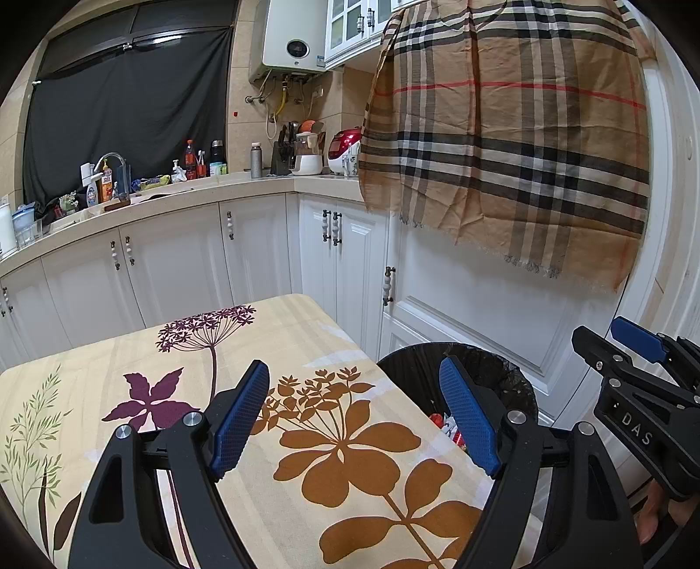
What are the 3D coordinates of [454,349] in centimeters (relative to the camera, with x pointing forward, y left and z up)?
(45.9, -18.3, -10.1)

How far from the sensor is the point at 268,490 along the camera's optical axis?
164mm

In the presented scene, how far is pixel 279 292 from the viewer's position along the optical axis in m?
1.264

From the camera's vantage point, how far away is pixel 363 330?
95.3cm

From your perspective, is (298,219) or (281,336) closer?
(281,336)

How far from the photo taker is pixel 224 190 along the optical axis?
2.965 ft

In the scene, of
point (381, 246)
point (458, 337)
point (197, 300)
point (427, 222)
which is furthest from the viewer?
point (197, 300)

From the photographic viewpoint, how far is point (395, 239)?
27.66 inches

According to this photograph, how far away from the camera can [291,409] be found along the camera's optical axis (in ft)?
0.798

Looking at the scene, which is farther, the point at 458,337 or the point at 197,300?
the point at 197,300

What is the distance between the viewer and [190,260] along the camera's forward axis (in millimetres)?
943

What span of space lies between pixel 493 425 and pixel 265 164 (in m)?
1.698

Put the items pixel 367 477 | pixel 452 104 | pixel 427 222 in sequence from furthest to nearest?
pixel 427 222 → pixel 452 104 → pixel 367 477

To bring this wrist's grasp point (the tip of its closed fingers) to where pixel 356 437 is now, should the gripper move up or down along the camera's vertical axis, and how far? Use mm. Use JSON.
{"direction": "down", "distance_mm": 96}

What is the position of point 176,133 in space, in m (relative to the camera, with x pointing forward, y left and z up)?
(1.091, 1.027, 0.931)

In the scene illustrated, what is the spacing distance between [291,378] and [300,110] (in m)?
1.685

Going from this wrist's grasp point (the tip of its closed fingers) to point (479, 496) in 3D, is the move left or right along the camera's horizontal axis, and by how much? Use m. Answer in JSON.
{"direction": "right", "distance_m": 0.103}

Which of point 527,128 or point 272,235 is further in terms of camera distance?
point 272,235

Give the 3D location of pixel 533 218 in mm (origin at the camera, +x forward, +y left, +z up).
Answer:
(349, -289, 121)

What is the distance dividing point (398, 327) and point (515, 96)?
665 millimetres

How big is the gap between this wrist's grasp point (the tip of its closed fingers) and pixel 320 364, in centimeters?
18.6

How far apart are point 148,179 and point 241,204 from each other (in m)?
0.768

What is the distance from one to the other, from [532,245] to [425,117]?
1.080 feet

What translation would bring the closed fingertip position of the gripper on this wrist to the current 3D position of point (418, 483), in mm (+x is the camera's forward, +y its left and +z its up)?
(44, -53, -119)

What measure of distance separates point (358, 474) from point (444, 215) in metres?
0.456

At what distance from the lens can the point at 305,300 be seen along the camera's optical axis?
0.444 meters

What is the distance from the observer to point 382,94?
19.88 inches
